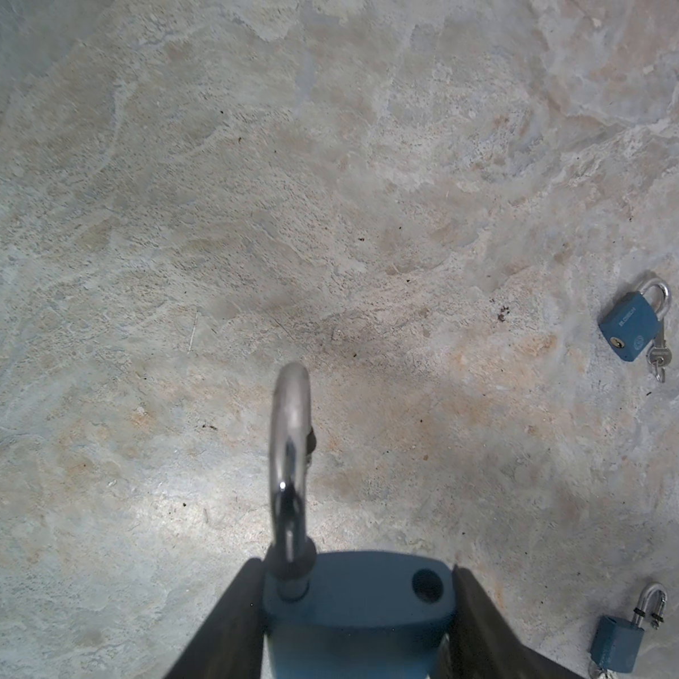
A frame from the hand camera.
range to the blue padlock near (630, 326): 28.4 cm.
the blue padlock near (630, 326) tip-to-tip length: 6.7 cm.
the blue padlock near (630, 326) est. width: 3.8 cm.
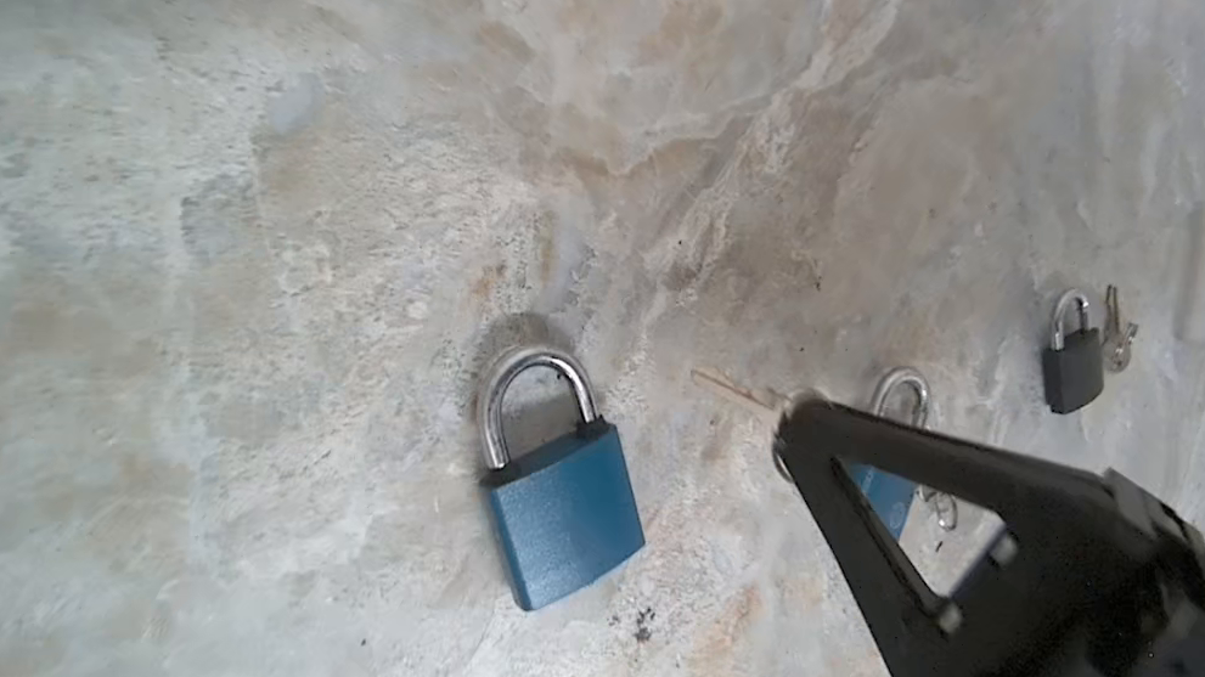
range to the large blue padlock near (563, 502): 24.0 cm.
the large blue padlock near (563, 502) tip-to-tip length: 6.9 cm.
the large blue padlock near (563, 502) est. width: 4.3 cm.
